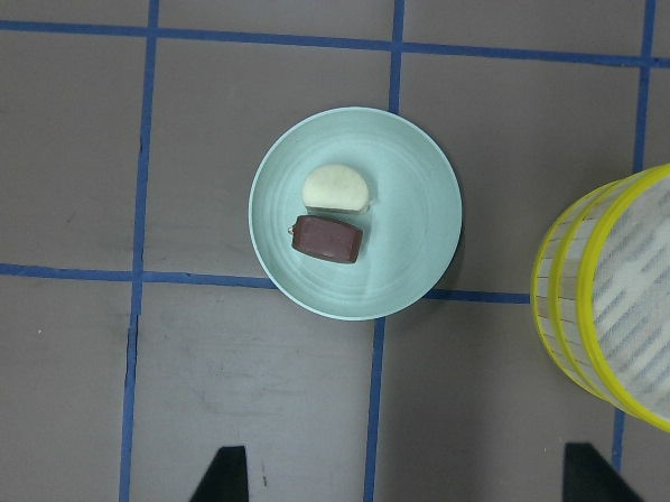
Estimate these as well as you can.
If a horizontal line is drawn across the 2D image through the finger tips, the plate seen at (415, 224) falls above it.
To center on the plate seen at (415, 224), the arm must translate right.
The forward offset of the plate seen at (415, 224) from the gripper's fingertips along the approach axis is 0.36 m.
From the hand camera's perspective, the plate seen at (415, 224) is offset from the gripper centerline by 0.07 m up.
